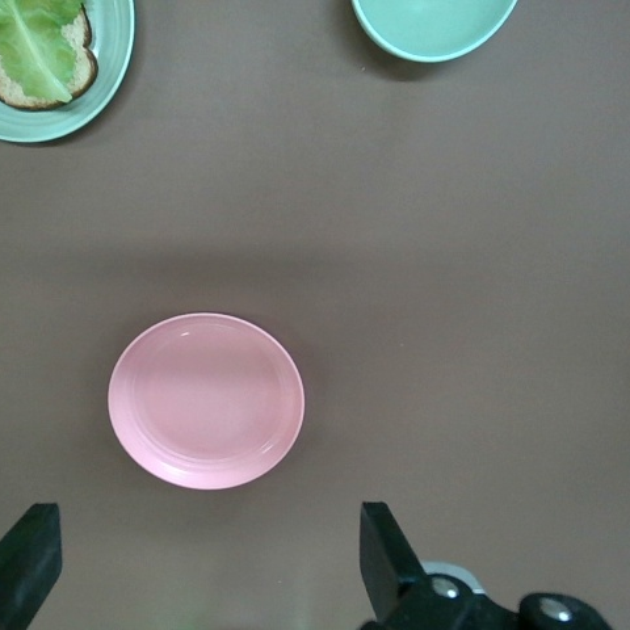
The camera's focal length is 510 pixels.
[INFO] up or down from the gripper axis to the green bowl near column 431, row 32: up
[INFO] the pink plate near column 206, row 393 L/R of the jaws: left
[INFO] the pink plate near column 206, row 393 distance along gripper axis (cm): 37
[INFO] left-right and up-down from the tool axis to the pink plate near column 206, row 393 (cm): left 3, down 5
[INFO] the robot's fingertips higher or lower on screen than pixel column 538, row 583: higher
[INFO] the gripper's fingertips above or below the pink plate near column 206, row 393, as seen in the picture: below
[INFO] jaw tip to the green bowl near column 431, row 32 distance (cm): 43
